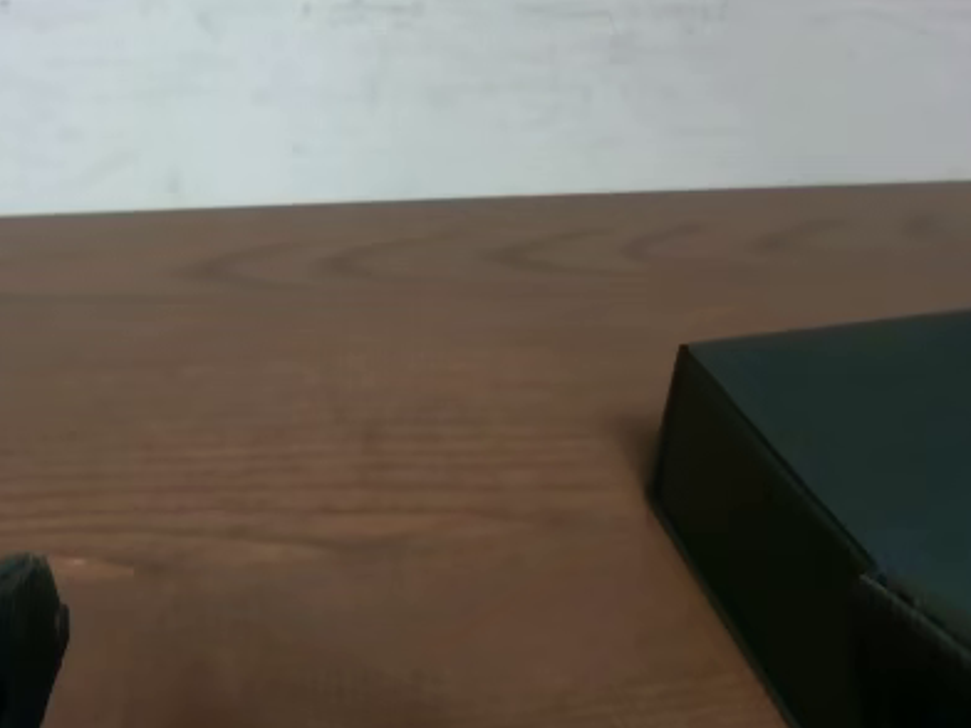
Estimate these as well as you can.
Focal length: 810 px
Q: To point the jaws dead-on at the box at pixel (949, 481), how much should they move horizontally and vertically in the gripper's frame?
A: 0.15 meters to the right, 0.08 meters down
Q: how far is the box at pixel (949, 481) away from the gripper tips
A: about 0.21 meters
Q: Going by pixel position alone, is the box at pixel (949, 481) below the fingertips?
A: no
